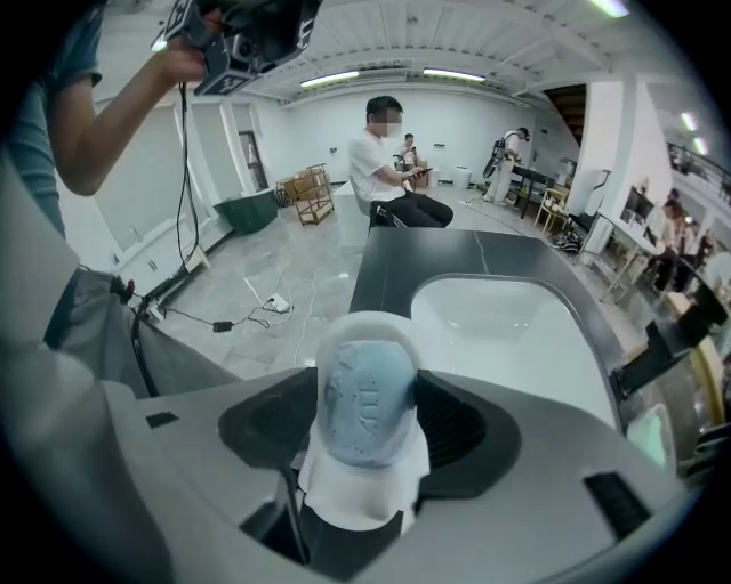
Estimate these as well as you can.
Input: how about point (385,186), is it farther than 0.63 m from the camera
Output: Yes.
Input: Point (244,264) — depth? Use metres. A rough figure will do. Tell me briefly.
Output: About 1.8 m from the camera.
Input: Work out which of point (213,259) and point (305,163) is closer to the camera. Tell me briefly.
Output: Point (213,259), by the look of it.
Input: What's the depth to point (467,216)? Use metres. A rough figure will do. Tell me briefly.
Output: Approximately 2.4 m.
